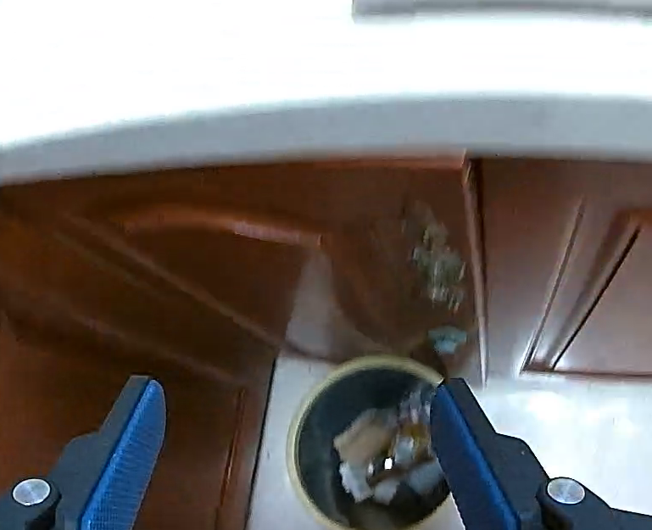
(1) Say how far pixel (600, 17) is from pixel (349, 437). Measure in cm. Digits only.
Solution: 74.5
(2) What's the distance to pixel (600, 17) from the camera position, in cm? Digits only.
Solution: 14.7
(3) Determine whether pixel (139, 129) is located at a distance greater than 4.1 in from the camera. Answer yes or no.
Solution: Yes.
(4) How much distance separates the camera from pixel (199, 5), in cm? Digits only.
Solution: 20.6
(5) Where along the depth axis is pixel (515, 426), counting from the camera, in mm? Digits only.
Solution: 812
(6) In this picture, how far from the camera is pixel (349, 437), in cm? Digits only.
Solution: 80.1
